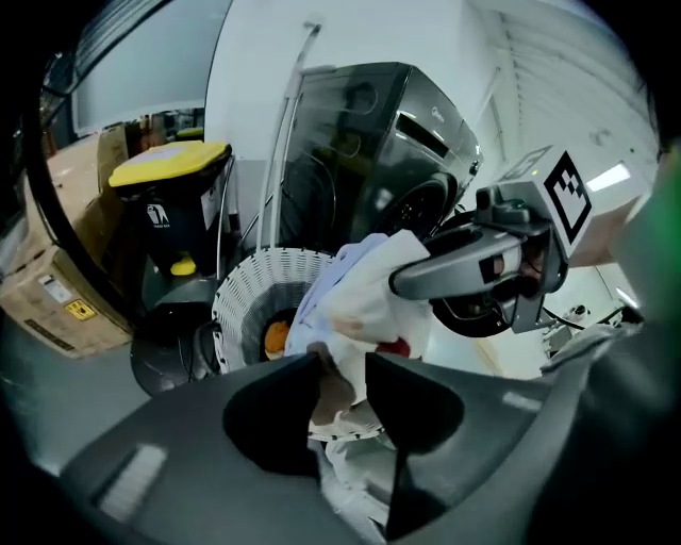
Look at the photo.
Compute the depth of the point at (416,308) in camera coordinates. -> roughly 141mm
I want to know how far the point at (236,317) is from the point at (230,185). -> roughly 715mm
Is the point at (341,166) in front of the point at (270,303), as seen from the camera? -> yes
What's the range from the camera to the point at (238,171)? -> roughly 521mm
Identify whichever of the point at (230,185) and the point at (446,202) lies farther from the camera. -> the point at (230,185)
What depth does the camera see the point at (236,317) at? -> roughly 320mm
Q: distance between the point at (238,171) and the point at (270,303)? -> roughly 552mm
